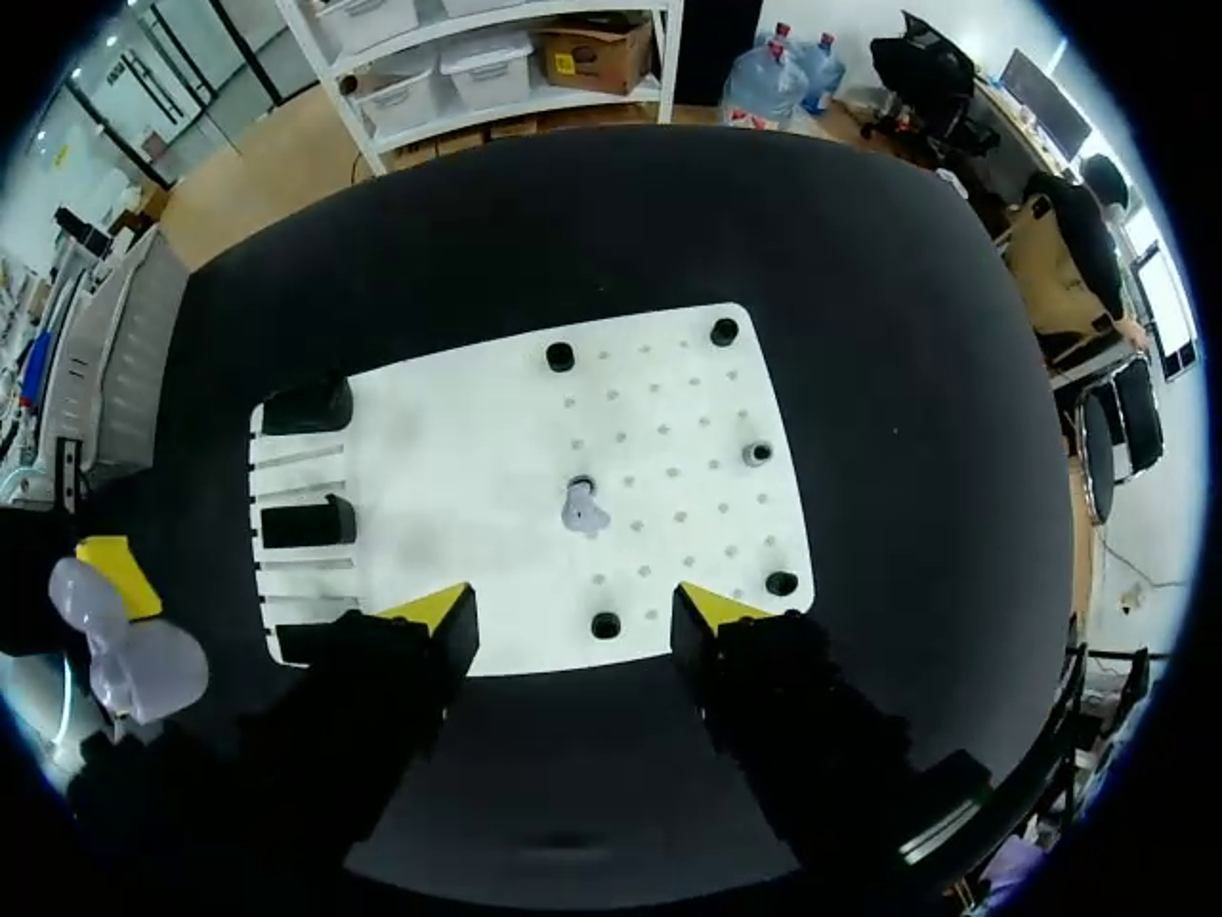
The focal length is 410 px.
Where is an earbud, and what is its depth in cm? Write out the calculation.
Location: (583, 505)
Endpoints: (569, 482), (594, 536)
Span in the image = sqrt((594 - 569)**2 + (536 - 482)**2) = 60 px
Physical span ~ 2.2 cm
Depth = focal length * physical span / span in the image = 410 * 2.2 / 60 = 15.0 cm
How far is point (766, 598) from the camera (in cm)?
16.2
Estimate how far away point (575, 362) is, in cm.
18.8
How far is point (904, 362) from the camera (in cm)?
18.8
